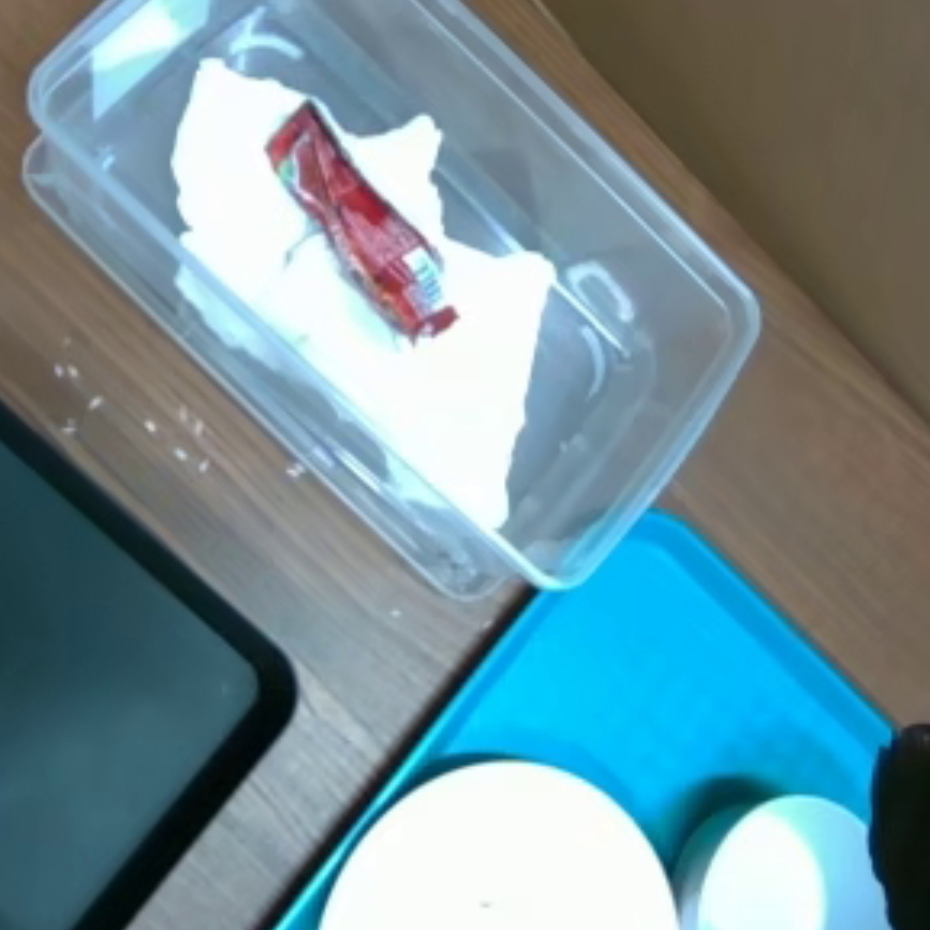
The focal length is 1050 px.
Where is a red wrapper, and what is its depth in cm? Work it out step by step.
Location: (387, 252)
Edge pixels: (280, 128), (445, 326)
Size in pixels = √((445 - 280)² + (326 - 128)²) = 258 px
Physical size ≈ 13.4 cm
Depth = focal length · physical size / size in pixels = 1050 · 13.4 / 258 = 54.5 cm
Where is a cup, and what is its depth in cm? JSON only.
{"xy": [780, 896], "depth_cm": 55.8}
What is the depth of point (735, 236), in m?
0.649
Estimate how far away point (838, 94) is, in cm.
54.0
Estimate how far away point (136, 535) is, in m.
0.497
